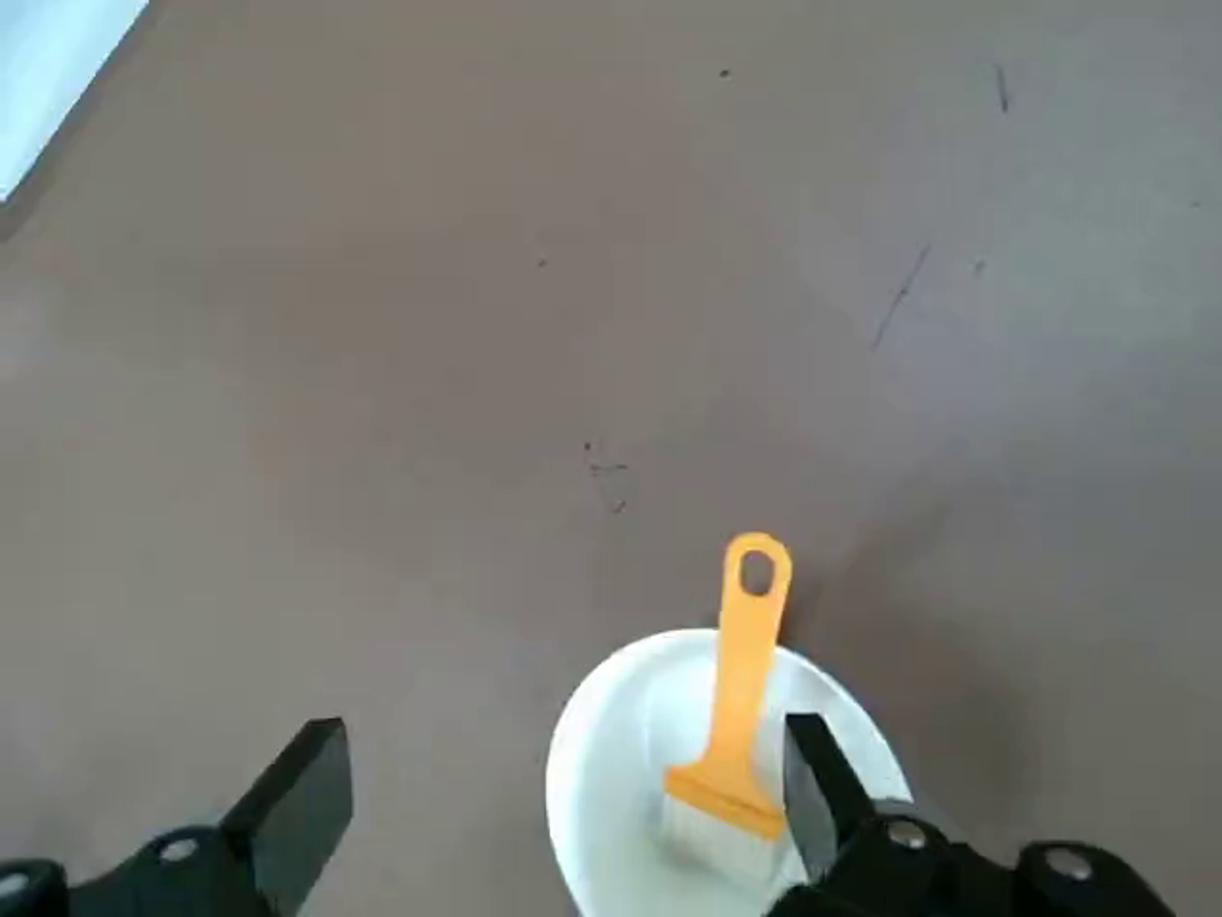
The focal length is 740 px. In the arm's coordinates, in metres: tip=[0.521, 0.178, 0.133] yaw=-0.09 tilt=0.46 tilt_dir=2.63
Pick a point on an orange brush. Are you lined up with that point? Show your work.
Orange brush: pixel (736, 700)
Where the gripper would land: (701, 648)
Offset right in the picture ≈ 0.008 m
Offset up in the picture ≈ -0.017 m
Picture right, in the arm's axes = (cos(yaw), sin(yaw)) = (cos(-0.09), sin(-0.09)) = (0.996, -0.090)
Picture up, in the arm's axes = (-sin(yaw), cos(yaw)) = (0.090, 0.996)
Move = offset right × picture right + offset up × picture up = 0.008 × (0.996, -0.090) + (-0.017) × (0.090, 0.996) = (0.006, -0.018) m
Target = tip + move = (0.521, 0.178) + (0.006, -0.018) = (0.527, 0.160) m
Distance to move = √(0.006² + (-0.018)²) = 0.019 m
Lined up (within 0.02 m)? 0.019 < 0.02, so yes
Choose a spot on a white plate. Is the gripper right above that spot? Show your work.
White plate: pixel (631, 765)
Where the gripper would land: (701, 648)
Offset right in the picture ≈ -0.036 m
Offset up in the picture ≈ -0.049 m
Picture right, in the arm's axes = (cos(yaw), sin(yaw)) = (cos(-0.09), sin(-0.09)) = (0.996, -0.090)
Picture up, in the arm's axes = (-sin(yaw), cos(yaw)) = (0.090, 0.996)
Move = offset right × picture right + offset up × picture up = -0.036 × (0.996, -0.090) + (-0.049) × (0.090, 0.996) = (-0.040, -0.046) m
Target = tip + move = (0.521, 0.178) + (-0.040, -0.046) = (0.481, 0.132) m
Distance to move = √((-0.040)² + (-0.046)²) = 0.061 m
Lined up (within 0.02 m)? 0.061 ≥ 0.02, so no
